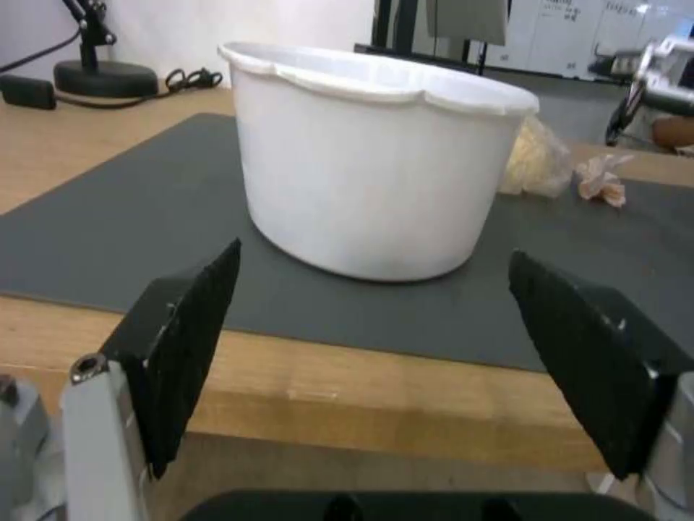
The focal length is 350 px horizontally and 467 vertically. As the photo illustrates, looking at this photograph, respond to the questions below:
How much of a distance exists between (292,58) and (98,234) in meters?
0.20

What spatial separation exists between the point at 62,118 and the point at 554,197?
60.1 cm

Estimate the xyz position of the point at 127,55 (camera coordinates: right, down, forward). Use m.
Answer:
(-0.475, -0.334, 0.752)

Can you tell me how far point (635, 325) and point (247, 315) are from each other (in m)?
0.16

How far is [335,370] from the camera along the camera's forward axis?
16.7cm

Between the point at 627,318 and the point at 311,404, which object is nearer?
the point at 627,318

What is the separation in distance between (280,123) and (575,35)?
10.292 ft

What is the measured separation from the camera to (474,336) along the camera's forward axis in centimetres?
19.9

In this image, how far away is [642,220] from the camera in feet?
1.27

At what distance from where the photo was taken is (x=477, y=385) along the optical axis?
0.17 meters

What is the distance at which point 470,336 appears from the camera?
198 mm

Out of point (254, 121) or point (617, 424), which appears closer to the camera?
point (617, 424)

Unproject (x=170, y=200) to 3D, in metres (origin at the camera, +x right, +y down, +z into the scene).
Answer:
(-0.144, -0.037, 0.285)

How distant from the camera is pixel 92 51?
57.4 cm

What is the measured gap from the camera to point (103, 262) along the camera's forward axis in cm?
21.1

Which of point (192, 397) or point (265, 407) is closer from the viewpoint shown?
point (192, 397)

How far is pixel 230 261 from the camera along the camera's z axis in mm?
120

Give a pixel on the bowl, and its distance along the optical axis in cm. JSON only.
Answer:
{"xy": [376, 174], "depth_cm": 19.0}
